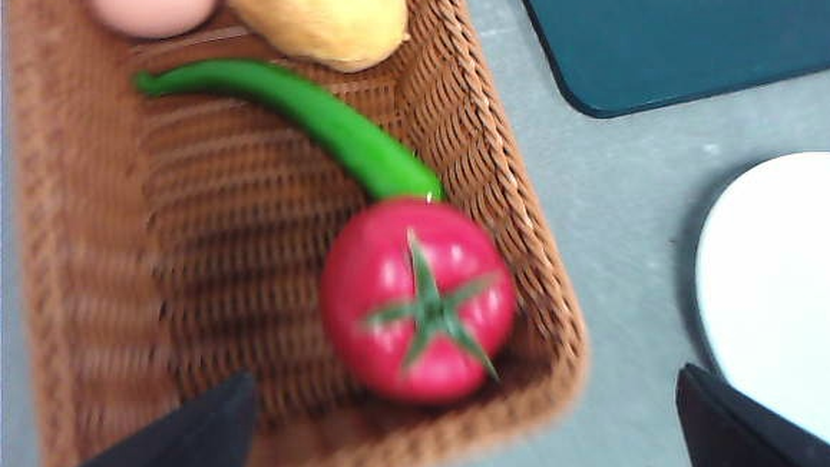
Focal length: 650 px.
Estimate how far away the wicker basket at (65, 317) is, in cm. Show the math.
Actual size ~ 19.8 cm
Edge pixels: (18, 223), (528, 179)
Size in the image = sqrt((528 - 18)**2 + (223 - 179)**2) = 512 px
Depth = focal length * actual size / size in the image = 650 * 19.8 / 512 = 25.1 cm
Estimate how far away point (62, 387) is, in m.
0.22
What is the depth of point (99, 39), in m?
0.31
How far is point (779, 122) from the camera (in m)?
0.41
